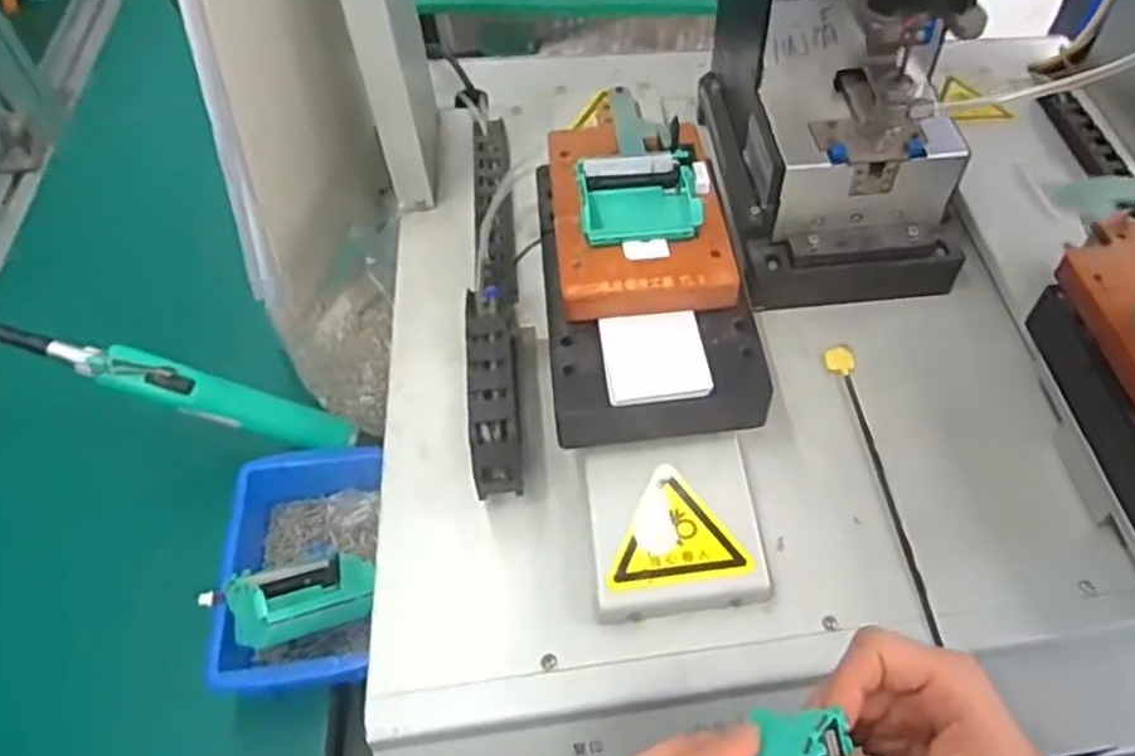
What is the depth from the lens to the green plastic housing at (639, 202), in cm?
49.7
